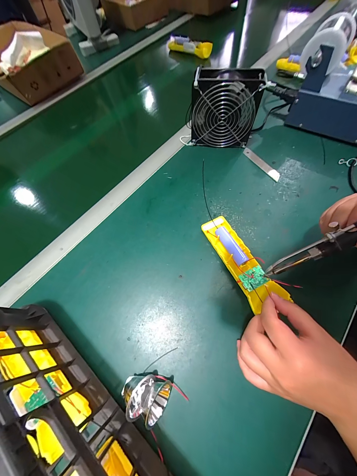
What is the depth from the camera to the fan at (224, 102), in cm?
35.1
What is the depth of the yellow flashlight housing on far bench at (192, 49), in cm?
62.0
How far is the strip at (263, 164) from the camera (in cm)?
37.2
